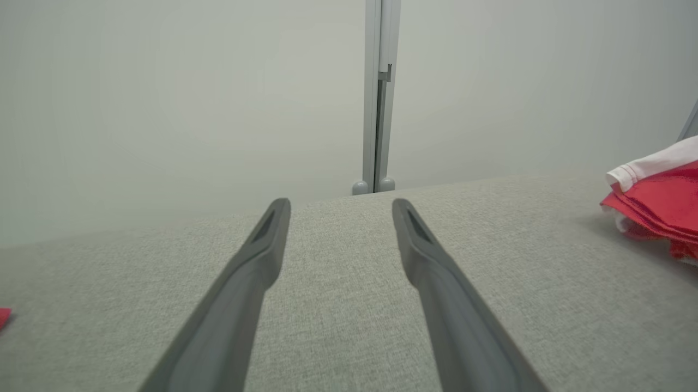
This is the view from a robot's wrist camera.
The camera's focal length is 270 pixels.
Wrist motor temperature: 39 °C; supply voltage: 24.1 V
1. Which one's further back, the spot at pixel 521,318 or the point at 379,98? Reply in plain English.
Of the spot at pixel 521,318 and the point at 379,98, the more remote from the camera is the point at 379,98.
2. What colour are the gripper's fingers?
The gripper's fingers are grey.
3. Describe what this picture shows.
Two gripper fingers reach over a grey fabric-like surface, with folded red and white cloth at the right edge and pale panels and a vertical metal frame behind.
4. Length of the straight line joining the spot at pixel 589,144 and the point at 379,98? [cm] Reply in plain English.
The distance of the spot at pixel 589,144 from the point at 379,98 is about 67.2cm.
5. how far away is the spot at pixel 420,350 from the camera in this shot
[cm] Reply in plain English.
The depth of the spot at pixel 420,350 is 15.6cm.
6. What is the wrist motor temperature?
The wrist motor temperature is 39 °C.
